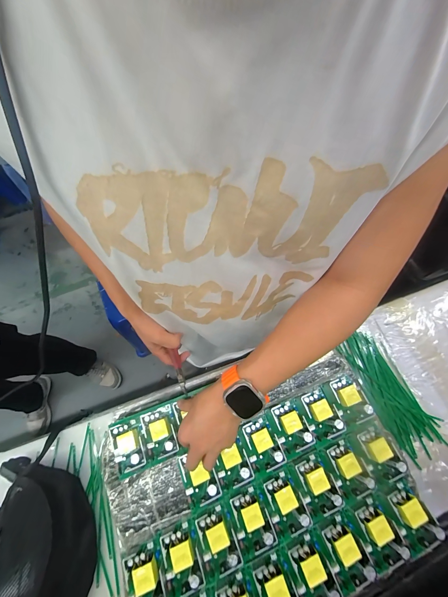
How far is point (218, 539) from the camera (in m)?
0.34
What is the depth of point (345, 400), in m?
0.41
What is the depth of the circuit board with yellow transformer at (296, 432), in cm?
41.2
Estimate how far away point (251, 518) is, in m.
0.35
